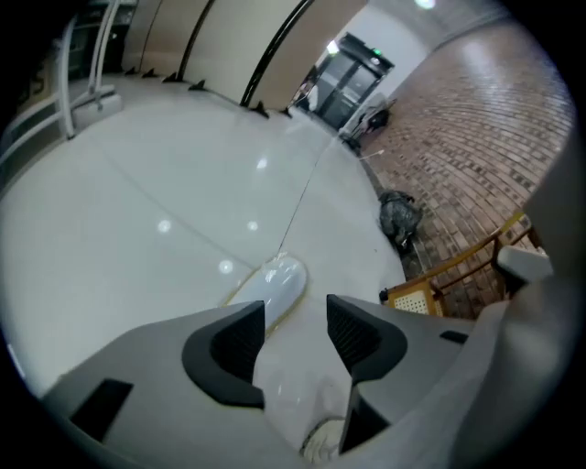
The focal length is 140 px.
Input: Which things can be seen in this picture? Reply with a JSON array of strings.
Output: ["gripper with dark ridged fingertips", "whitish rounded object with a yellowish edge", "glossy pale floor", "brick wall", "dark bag", "wooden chair with a woven seat", "pale panels on dark feet", "white metal frame", "dark-framed glass door", "ceiling lights"]
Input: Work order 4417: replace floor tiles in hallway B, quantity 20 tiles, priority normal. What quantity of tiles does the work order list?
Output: 20 tiles
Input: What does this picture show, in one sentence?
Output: A fisheye view shows a two-fingered gripper over a shiny pale floor with a whitish rounded object on it, in a room with a brick wall.
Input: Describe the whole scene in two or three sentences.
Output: A gripper with two dark, ridged fingertips points down at a glossy pale floor, where a whitish rounded object with a yellowish edge lies between the fingers. A brick wall runs along the right, with a dark bag and a wooden chair with a woven seat near it. Pale panels on dark feet stand on the left, and a dark-framed glass door is in the background.
Input: What's the range from the camera to point (285, 312) (inches)? A rough figure will do.
Output: The depth is 10 inches.
Input: Need depth of the point at (275, 286) from the camera. Measure in inches. A rough figure will do.
Output: Looks like 11 inches.
Input: depth from camera for point (367, 145)
Measure in inches. A rough figure will do.
Output: Looks like 97 inches.
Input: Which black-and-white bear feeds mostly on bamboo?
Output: The giant panda
